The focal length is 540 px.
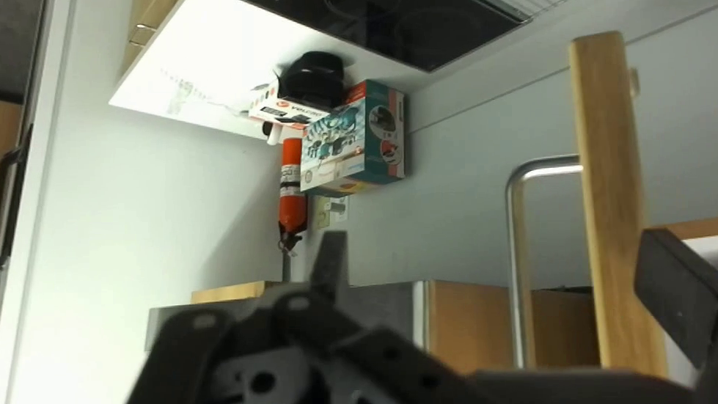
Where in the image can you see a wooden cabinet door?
(610, 196)

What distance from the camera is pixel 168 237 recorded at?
1.634 m

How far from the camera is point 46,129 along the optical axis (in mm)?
1527

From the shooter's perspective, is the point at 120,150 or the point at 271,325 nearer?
the point at 271,325

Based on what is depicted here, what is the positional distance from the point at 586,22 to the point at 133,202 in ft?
4.238

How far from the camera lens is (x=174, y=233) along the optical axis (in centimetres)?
164.7

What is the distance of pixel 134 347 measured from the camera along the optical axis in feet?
5.008

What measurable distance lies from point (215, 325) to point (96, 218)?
5.239ft

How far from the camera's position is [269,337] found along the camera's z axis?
114 mm

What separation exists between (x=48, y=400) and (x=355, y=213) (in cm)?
90.6

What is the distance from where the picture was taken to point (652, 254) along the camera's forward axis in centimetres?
14.7

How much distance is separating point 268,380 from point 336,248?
0.127 feet

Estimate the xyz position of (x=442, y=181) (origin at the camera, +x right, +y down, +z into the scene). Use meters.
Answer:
(0.206, -0.051, 1.310)

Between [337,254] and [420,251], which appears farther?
[420,251]

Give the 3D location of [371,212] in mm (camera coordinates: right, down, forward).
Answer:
(36, 28, 1514)

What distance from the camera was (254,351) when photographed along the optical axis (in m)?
0.113

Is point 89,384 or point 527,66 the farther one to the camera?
point 89,384

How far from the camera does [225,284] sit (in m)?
1.696

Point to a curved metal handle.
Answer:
(517,269)
